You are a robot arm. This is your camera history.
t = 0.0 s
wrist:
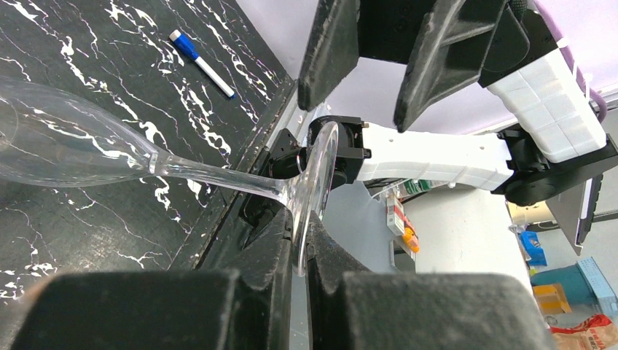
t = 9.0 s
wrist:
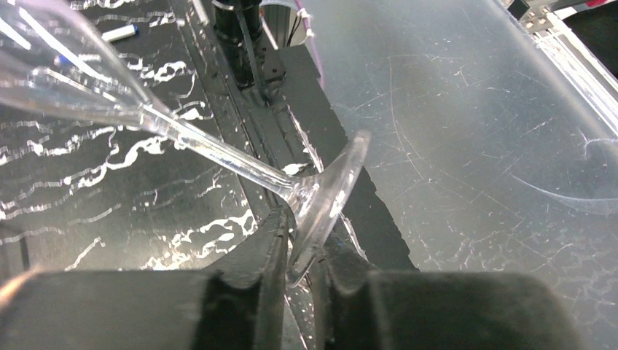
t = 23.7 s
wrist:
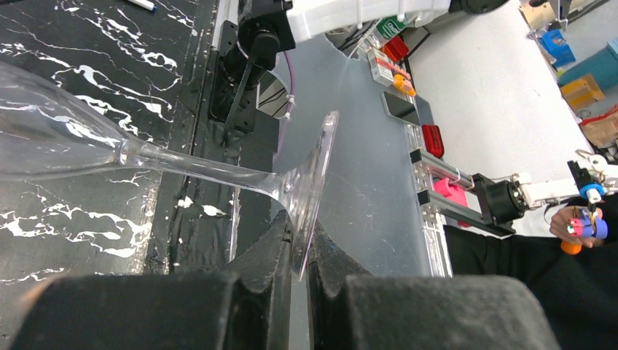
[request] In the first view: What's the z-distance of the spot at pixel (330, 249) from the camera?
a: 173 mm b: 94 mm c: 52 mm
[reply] b
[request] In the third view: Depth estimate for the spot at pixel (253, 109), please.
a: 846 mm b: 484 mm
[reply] b
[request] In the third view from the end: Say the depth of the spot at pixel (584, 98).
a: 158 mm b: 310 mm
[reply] b
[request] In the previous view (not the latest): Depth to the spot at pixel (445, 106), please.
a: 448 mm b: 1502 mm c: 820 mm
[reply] a
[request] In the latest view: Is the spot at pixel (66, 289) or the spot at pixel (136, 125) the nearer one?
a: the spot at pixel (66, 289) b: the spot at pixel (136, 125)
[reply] a
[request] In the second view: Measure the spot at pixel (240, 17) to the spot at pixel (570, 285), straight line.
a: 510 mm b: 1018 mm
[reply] a
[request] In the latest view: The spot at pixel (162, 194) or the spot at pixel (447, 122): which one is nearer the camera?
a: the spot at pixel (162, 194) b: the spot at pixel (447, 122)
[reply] a
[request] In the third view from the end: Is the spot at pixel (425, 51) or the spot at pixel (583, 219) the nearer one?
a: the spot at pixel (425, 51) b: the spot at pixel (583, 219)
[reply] a
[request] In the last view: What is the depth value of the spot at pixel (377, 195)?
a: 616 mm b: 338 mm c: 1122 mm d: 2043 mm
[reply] a
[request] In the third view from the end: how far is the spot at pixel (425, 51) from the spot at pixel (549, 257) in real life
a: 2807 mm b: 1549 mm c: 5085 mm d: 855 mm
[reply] a
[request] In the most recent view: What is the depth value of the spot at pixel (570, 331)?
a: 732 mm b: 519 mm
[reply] a
